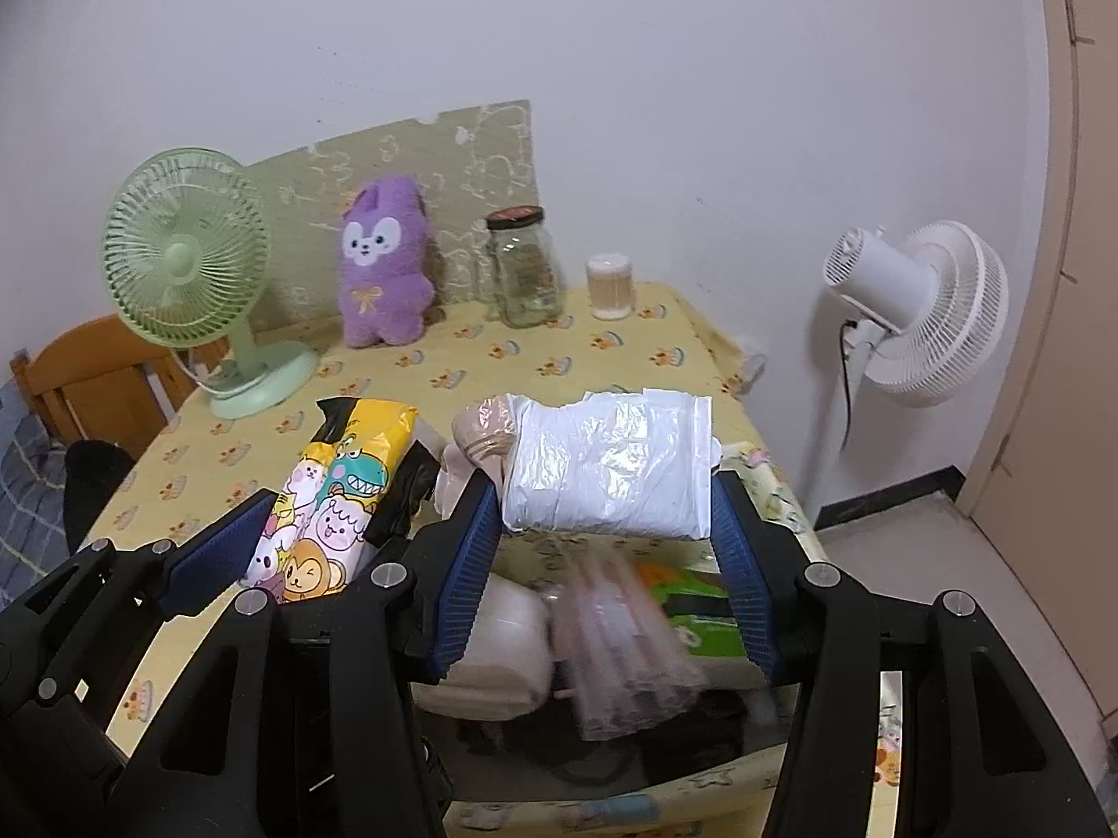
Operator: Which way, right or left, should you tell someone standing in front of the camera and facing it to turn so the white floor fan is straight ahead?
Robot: Left.
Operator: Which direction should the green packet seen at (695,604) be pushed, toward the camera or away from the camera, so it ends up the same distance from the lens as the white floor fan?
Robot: Away from the camera.
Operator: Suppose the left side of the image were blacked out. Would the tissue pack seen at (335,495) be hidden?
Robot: Yes.
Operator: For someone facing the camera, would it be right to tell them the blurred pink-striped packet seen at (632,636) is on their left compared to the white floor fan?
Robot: No.
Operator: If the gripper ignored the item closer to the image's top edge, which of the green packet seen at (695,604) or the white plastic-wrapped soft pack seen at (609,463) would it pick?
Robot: The green packet.
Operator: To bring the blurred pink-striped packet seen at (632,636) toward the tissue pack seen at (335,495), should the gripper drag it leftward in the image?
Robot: Yes.
